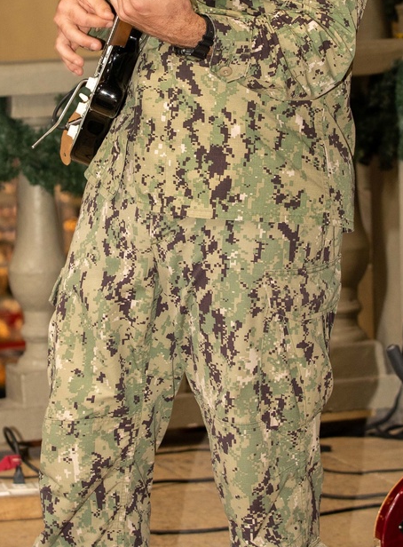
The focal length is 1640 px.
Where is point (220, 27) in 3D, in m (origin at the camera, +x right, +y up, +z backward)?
(0.03, 0.36, -2.36)

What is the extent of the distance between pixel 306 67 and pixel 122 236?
42cm

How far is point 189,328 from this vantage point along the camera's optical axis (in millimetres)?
2580

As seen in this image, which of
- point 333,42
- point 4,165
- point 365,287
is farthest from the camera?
point 365,287

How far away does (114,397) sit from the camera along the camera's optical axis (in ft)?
8.41

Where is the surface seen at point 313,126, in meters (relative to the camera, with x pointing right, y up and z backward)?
(0.17, 0.23, -2.53)

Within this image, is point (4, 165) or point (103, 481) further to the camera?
point (4, 165)

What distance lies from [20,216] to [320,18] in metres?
2.39

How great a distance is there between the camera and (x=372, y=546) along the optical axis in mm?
3840

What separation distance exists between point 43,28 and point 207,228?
4.15 metres

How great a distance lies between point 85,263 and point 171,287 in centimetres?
14

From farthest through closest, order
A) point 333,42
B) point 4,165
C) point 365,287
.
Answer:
point 365,287 → point 4,165 → point 333,42

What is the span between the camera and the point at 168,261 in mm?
2531

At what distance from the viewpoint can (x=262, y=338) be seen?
252cm

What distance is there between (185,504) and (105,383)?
163 cm

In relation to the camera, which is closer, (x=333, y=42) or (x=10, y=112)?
(x=333, y=42)

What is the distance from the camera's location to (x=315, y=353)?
2581 mm

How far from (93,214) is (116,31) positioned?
303 millimetres

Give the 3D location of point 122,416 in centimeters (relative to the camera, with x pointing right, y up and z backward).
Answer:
(-12, -22, -258)

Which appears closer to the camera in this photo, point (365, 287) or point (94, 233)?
point (94, 233)

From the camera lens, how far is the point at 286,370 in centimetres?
254

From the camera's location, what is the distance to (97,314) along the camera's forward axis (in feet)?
8.34

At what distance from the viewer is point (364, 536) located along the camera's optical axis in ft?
12.9
